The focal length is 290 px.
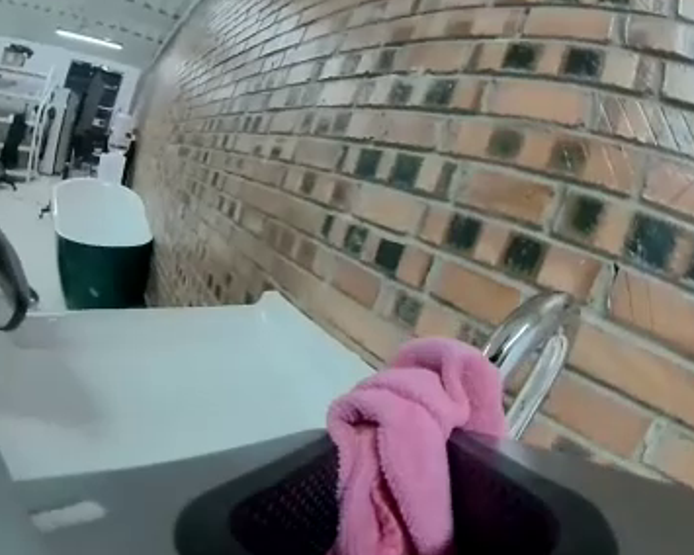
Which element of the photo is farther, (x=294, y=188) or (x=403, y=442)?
(x=294, y=188)

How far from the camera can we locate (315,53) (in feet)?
1.931

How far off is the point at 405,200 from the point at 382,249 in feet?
0.259

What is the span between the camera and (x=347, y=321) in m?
0.482

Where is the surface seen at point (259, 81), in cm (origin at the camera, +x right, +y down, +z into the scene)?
(-27.3, -57.1, 78.0)

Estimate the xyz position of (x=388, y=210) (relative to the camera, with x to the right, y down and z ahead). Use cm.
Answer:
(5.9, -10.0, 42.6)

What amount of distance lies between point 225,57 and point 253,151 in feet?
2.303

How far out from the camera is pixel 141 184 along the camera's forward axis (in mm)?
2401

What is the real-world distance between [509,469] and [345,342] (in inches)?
17.04

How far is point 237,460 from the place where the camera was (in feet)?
0.221

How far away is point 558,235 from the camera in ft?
0.848

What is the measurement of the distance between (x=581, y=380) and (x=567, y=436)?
0.067 m

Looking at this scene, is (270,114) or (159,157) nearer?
(270,114)

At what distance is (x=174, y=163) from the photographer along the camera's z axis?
1.452 m

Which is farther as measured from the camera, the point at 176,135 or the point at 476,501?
the point at 176,135

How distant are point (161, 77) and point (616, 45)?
12.600ft

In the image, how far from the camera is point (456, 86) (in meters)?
0.346

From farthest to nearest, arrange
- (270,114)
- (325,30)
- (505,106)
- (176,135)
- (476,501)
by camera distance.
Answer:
1. (176,135)
2. (270,114)
3. (325,30)
4. (505,106)
5. (476,501)

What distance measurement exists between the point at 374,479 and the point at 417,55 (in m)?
0.527

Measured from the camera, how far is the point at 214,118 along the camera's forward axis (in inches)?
40.89

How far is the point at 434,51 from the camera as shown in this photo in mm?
371

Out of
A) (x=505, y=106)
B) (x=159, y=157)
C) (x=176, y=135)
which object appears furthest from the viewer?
(x=159, y=157)

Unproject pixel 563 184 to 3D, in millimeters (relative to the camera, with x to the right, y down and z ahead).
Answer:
(226, -102, 253)
